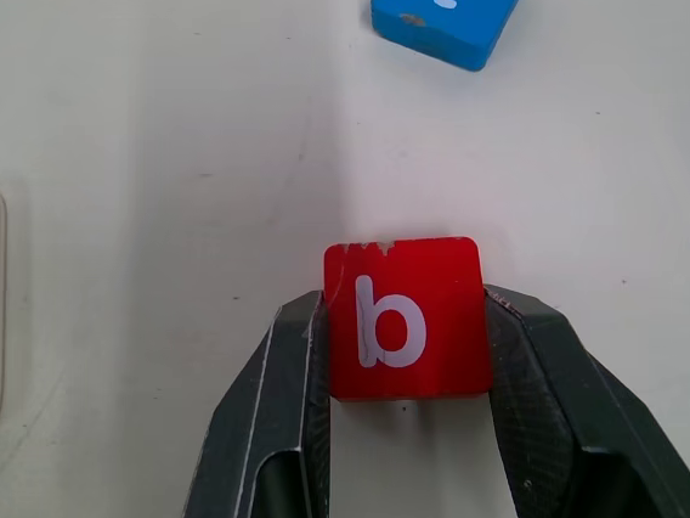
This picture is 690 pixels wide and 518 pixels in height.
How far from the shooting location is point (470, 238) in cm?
10.4

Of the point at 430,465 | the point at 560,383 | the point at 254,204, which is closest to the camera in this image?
the point at 560,383

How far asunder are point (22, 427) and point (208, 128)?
8.0cm

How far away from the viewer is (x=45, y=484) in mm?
99

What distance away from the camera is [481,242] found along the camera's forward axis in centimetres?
10.5

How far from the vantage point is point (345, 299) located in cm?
10.1

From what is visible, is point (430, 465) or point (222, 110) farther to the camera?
point (222, 110)

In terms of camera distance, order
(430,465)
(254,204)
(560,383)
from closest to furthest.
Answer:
(560,383), (430,465), (254,204)

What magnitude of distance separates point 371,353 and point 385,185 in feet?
0.131

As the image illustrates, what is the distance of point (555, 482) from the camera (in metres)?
0.063

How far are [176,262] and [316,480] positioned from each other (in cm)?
6.5

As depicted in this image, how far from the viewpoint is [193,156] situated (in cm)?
11.8

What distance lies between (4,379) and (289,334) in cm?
7.1

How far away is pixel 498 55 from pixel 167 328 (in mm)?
104

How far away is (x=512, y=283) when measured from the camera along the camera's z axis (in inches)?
3.97

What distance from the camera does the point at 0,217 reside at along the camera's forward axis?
11.1cm

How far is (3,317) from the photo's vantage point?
0.107 meters

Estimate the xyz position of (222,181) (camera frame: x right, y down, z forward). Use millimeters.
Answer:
(-30, -19, 116)

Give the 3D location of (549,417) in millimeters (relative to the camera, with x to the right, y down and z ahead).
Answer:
(27, 21, 64)

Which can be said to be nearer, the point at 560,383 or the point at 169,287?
the point at 560,383

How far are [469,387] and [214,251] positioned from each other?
0.209 ft

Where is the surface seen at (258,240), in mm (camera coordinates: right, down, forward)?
(-20, -4, 111)

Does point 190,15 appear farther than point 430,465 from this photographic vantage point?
Yes
